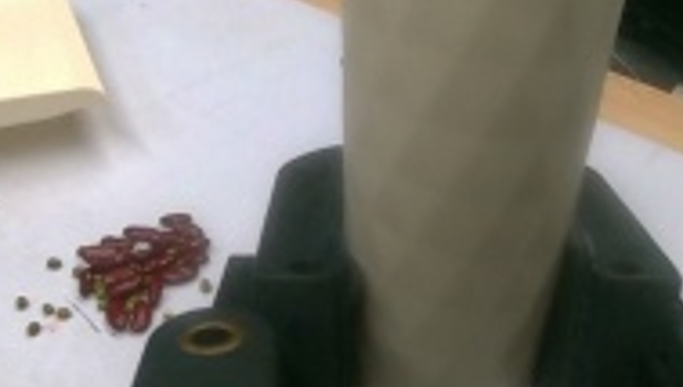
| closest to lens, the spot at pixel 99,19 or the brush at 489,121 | the brush at 489,121 |
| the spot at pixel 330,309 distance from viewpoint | 3.0 inches |
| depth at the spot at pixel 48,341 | 12.3 inches |
